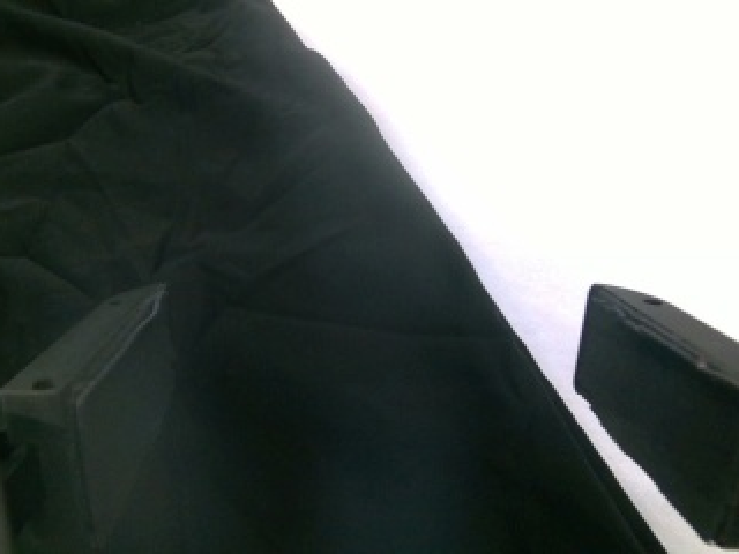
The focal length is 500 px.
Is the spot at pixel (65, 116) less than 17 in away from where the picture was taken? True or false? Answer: True
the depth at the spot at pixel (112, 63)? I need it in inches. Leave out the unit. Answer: 8.3
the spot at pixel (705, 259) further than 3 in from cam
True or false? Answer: True
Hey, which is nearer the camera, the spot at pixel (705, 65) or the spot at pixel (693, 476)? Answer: spot at pixel (693, 476)
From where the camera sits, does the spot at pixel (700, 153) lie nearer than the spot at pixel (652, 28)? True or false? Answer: True
